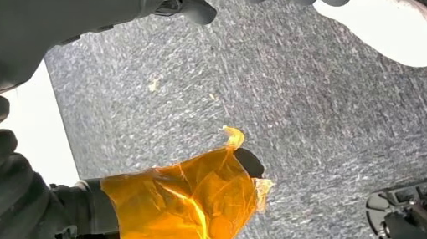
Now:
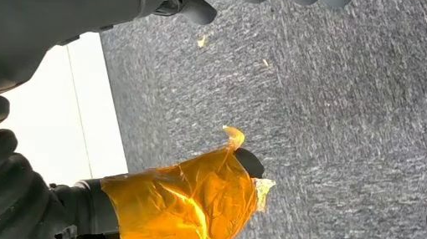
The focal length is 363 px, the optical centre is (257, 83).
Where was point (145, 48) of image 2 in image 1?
[100, 100]
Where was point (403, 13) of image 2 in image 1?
[319, 37]
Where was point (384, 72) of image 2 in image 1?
[312, 89]
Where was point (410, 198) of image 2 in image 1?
[352, 199]
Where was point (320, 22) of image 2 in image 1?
[254, 53]
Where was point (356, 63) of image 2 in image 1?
[288, 85]
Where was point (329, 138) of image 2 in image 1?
[276, 157]
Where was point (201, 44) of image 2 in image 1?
[152, 88]
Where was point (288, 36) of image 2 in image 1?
[228, 70]
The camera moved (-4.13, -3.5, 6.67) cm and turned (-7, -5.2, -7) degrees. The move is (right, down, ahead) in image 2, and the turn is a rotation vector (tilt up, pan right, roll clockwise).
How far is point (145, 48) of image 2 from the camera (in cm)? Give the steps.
Same point in image 1: (100, 100)
Lens distortion: small
Corrected for the turn = (100, 100) rotated by (7, 5.2, 7) degrees = (139, 39)
Parallax in y = 39 - 48 = -9 px, too small to triangulate
Estimated depth ~ 110.6 cm
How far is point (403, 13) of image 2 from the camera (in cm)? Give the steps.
Same point in image 1: (319, 37)
Lens distortion: small
Corrected for the turn = (319, 37) rotated by (7, 5.2, 7) degrees = (363, 0)
Parallax in x = 363 - 403 = -40 px
Pixels from centre = 363 - 257 = 106 px
Depth = (focal length * move right - pixels from centre * move ahead) / parallax = (363 * (-4.13) - 106 * 6.67) / (-40) = (-1499.19 - 707.02) / (-40) = -2206.21 / (-40) = 55.2 cm
